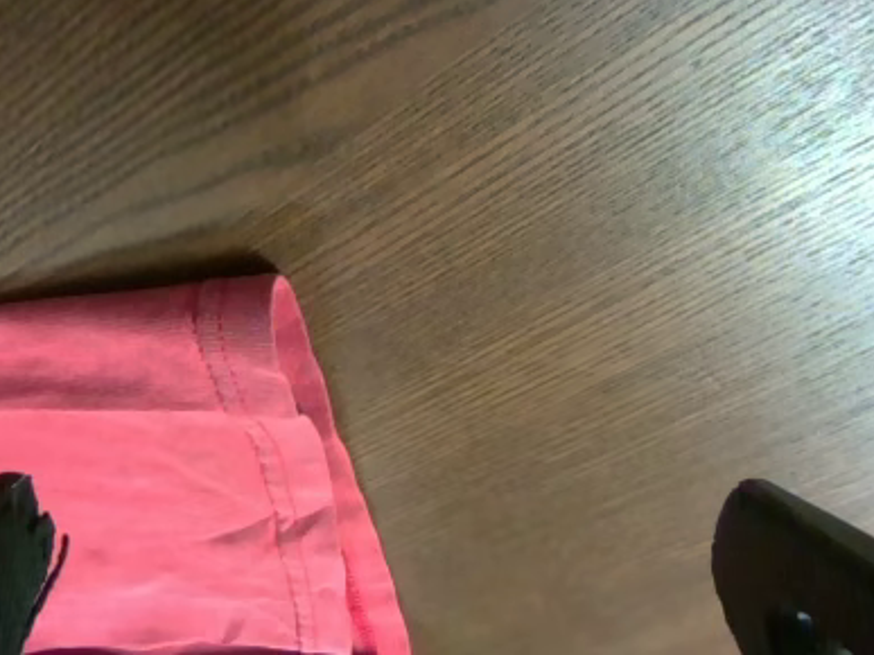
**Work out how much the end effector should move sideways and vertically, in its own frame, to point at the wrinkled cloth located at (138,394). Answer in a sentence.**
Aligning the claw with the wrinkled cloth located at (138,394) in the gripper frame takes 65 mm to the left and 47 mm down.

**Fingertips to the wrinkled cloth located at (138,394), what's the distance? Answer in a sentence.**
Right now, the wrinkled cloth is 120 mm from the gripper tips.

